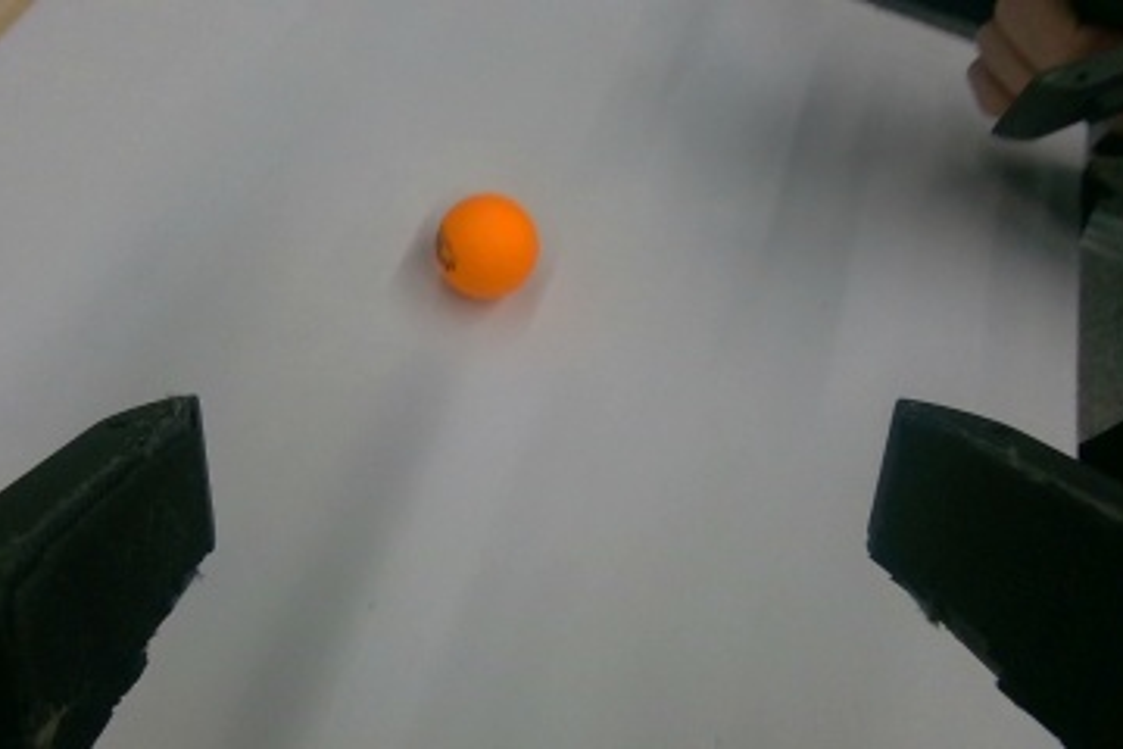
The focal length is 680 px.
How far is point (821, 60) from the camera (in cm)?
36.2
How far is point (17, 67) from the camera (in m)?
0.301
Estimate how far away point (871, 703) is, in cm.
24.1
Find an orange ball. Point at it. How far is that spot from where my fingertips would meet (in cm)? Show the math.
Where the fingertips would meet: at (538, 419), depth: about 11.4 cm
Orange ball: at (488, 244), depth: about 25.1 cm
Ahead = object depth - fingertip depth = 25.1 - 11.4 = 13.7 cm
Right of the fingertips: about -0.7 cm
Down from the fingertips: about -5.5 cm
Total distance = sqrt(ahead^2 + right^2 + down^2) = sqrt(13.7^2 + (-0.7)^2 + (-5.5)^2) = 14.8 cm
